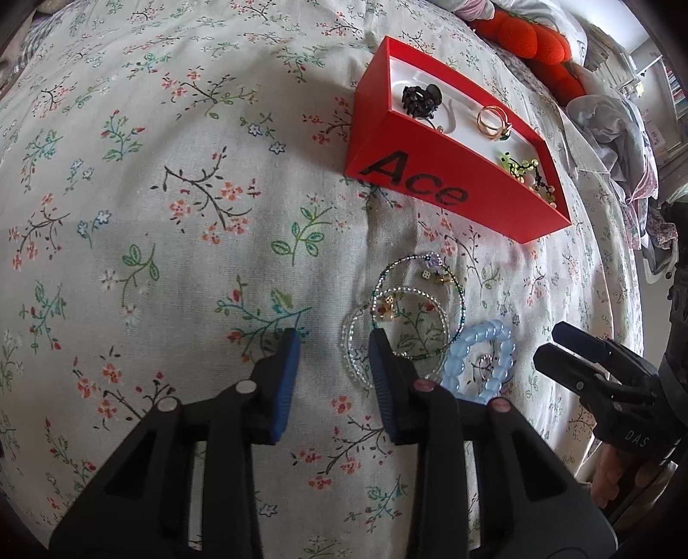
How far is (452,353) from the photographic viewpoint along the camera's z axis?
137 millimetres

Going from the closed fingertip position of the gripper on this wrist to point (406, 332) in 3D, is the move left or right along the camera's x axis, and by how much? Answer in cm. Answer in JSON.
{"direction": "right", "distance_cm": 4.2}

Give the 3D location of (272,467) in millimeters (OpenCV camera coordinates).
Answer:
(-28, 92, 98)

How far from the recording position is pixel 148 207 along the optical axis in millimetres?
106

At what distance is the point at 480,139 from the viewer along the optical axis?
6.11 inches

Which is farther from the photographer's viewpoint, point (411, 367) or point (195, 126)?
point (195, 126)

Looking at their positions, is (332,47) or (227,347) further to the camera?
(332,47)

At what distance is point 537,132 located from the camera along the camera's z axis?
31.8 cm

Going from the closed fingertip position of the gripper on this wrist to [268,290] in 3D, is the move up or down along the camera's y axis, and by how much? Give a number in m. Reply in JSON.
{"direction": "up", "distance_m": 0.026}

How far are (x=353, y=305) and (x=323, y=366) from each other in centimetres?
3.5

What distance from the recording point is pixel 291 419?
0.110m

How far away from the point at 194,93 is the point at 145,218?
98 millimetres

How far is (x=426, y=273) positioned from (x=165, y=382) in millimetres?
152

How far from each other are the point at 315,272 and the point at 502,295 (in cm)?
14.1

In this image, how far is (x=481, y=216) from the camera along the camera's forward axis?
0.168 meters

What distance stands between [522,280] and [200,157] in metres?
0.248

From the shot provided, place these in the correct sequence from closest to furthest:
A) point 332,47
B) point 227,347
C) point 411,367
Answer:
point 411,367, point 227,347, point 332,47

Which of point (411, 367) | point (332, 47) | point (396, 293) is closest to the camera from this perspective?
point (411, 367)

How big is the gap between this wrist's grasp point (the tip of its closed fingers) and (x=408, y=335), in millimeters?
44

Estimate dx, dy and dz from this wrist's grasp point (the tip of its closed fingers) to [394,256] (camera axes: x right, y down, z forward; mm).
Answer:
(36, -43, 20)

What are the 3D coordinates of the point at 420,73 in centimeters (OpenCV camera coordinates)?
(6.3, -14.1, 14.2)

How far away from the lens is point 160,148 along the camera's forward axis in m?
0.113

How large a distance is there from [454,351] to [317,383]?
0.081 meters

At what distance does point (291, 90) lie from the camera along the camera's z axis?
0.499 feet

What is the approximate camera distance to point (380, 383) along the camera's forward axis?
90 millimetres

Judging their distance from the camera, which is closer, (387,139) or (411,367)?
(411,367)

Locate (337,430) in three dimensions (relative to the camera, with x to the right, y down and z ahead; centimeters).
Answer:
(0.3, 7.9, 11.5)
